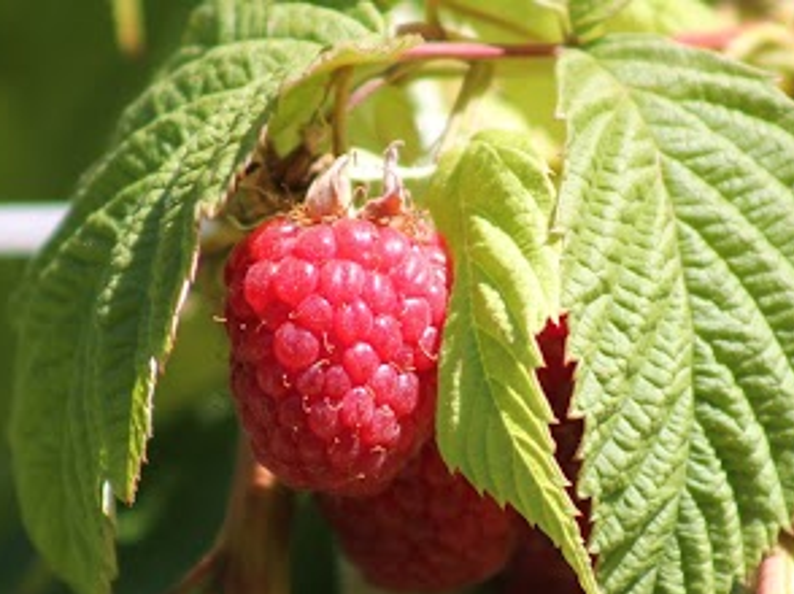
the second raspberry located at <336, 346> aperture needed:
1.6 centimeters
greater camera distance (the green leaf located at <698, 330>, the raspberry located at <546, 568>):
the raspberry
